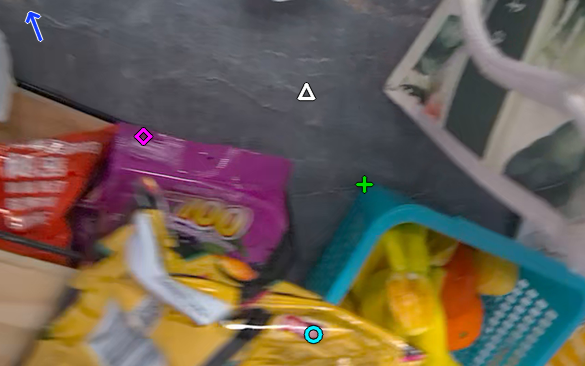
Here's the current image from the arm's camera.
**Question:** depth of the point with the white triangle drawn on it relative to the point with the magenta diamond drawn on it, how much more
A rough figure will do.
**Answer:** About 0.07 meters further away.

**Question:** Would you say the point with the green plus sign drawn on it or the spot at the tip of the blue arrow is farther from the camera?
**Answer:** It would be the point with the green plus sign drawn on it.

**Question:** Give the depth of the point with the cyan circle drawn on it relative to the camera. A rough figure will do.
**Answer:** Estimated at 0.21 meters.

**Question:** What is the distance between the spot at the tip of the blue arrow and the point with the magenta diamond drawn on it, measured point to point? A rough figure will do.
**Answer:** I'd say 0.12 meters.

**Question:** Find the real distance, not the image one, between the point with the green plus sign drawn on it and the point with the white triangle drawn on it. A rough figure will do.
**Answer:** Approximately 0.11 meters.

